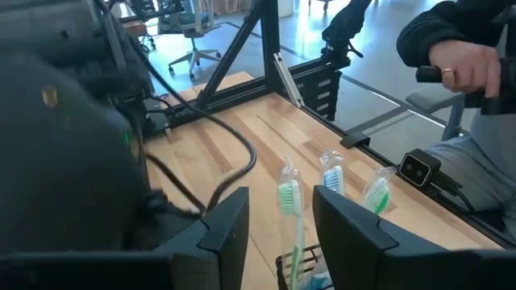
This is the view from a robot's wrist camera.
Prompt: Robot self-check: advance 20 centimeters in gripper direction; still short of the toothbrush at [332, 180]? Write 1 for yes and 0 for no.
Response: 0

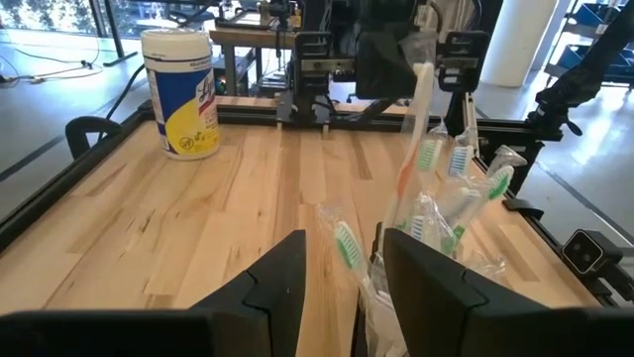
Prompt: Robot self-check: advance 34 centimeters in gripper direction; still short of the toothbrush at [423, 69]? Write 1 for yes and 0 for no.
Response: 0

